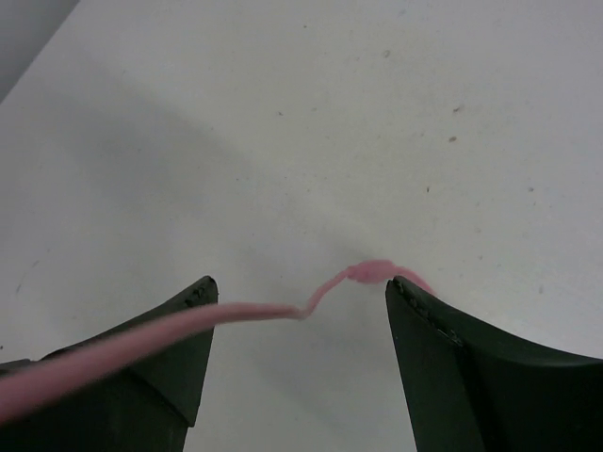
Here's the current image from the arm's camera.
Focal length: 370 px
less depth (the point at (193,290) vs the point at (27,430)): the point at (27,430)
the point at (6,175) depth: 469 mm
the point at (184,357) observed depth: 108 mm
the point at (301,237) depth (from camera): 315 mm
